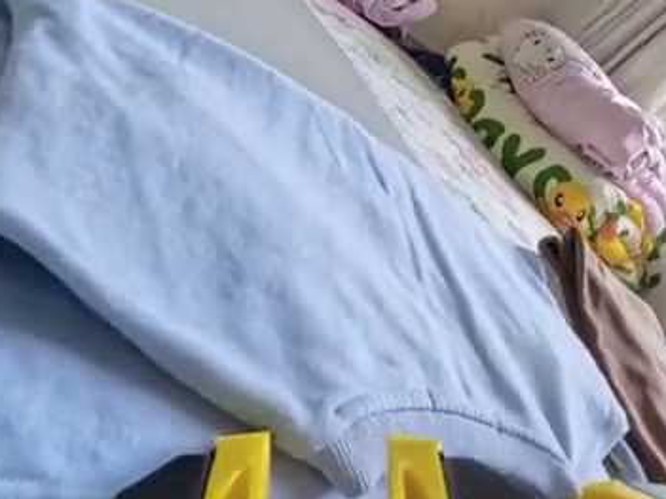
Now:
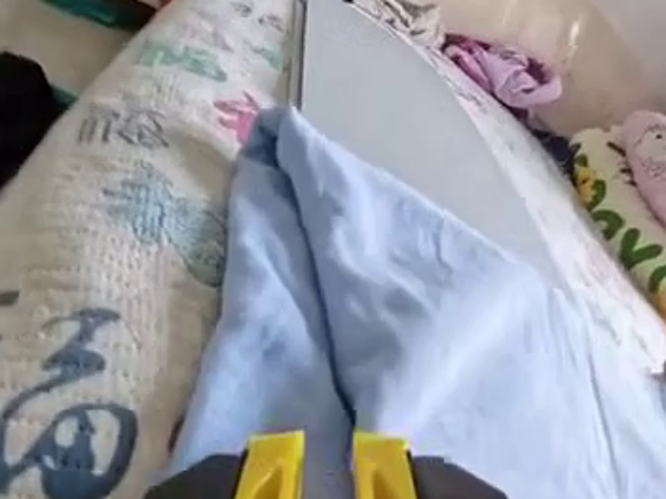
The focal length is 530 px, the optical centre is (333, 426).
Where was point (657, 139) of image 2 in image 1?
[535, 44]
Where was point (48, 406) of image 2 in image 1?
out of view
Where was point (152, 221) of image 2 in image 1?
out of view
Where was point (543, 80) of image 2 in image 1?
out of view
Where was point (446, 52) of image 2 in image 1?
out of view
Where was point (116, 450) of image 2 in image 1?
out of view
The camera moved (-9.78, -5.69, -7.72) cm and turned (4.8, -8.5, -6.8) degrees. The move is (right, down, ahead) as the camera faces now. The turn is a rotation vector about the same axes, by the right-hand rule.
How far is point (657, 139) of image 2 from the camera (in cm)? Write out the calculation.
Same point in image 1: (535, 44)
Lens distortion: too large to triangulate
Depth ≈ 145.9 cm
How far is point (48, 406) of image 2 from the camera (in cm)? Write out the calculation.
Same point in image 1: out of view, so can't triangulate
Depth ≈ 17.4 cm
